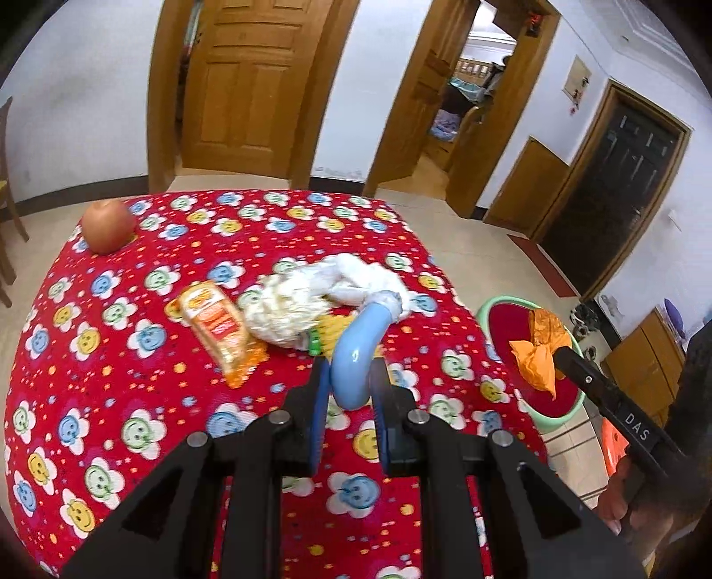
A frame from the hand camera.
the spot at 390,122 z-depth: 1.33 m
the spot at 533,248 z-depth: 2.17 m
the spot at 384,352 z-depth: 0.25 m
